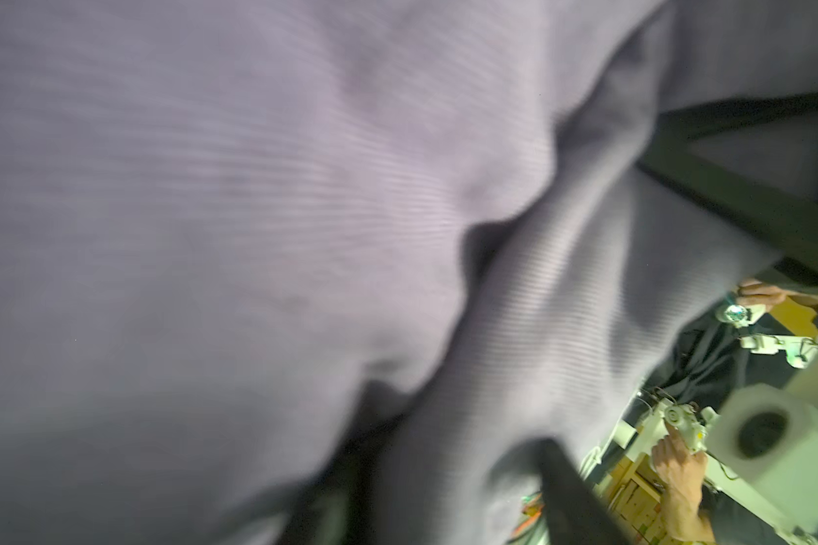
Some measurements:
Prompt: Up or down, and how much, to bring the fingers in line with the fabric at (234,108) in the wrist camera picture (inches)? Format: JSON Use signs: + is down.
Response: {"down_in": -3.4}

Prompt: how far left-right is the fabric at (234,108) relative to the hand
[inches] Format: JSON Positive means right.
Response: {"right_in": -1.1}

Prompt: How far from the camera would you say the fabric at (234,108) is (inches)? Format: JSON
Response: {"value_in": 1.7}

